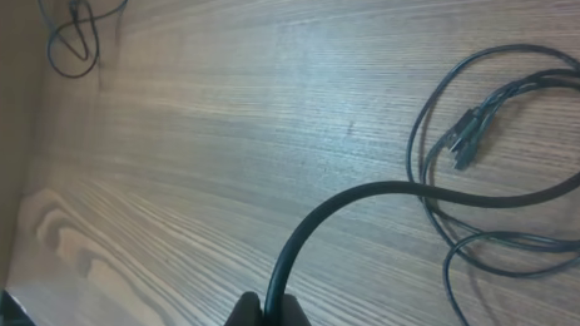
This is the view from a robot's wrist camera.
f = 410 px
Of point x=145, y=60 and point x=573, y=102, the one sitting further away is point x=145, y=60.
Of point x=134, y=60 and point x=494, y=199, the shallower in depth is point x=494, y=199.
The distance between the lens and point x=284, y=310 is 80 millimeters.
